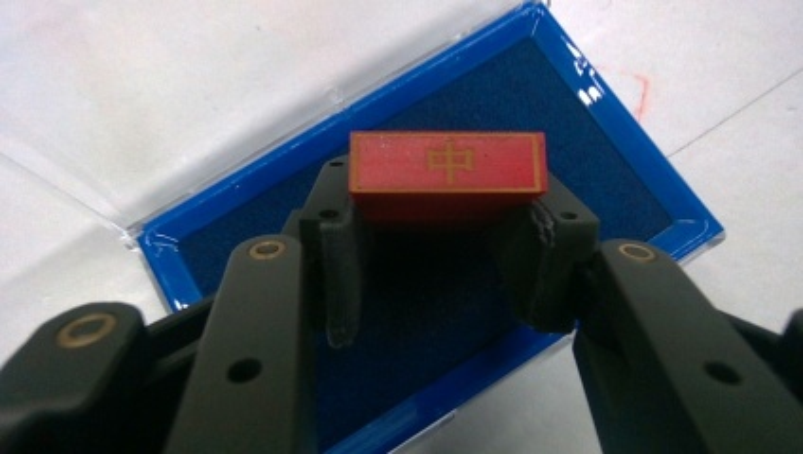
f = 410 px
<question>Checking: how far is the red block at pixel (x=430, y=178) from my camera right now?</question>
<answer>About 7.6 centimeters.</answer>
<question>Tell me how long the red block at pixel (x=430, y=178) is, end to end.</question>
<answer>It comes to about 3.6 centimeters.</answer>
